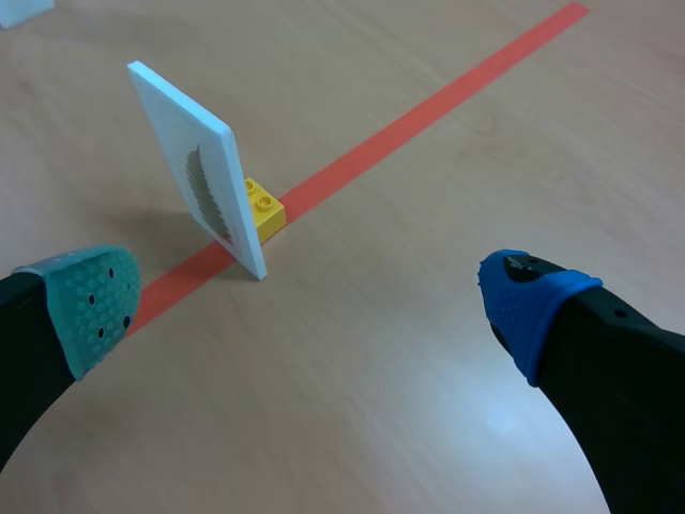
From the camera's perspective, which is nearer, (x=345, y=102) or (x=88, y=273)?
(x=88, y=273)

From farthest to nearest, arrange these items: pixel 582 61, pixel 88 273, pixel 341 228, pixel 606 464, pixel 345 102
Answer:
pixel 582 61
pixel 345 102
pixel 341 228
pixel 88 273
pixel 606 464

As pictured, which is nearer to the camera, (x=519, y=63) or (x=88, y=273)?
(x=88, y=273)

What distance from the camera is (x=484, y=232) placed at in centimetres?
27.3

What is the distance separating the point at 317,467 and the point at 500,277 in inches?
6.12

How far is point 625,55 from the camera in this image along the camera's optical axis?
0.358 meters

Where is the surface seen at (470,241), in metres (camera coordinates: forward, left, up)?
(0.270, -0.078, 0.009)

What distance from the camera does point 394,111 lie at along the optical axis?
12.65 inches

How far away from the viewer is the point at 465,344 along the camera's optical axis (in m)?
0.239

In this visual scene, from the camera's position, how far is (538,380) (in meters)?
0.095

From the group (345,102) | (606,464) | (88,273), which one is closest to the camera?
(606,464)

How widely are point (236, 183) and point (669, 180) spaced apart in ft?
0.991

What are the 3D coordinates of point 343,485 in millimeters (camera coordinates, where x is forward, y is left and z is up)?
(205, 3, -114)

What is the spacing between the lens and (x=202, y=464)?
207mm

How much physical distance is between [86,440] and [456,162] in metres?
0.280

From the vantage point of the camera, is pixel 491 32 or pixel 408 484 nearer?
pixel 408 484

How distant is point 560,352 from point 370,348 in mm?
157

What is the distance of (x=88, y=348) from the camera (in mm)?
97

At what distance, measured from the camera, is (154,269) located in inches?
10.04

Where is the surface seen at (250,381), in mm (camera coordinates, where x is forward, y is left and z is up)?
(226, 53, -69)

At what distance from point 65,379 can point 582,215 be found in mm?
295

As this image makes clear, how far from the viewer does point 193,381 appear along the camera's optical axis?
0.740 feet

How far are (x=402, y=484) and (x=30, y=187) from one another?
0.301 metres
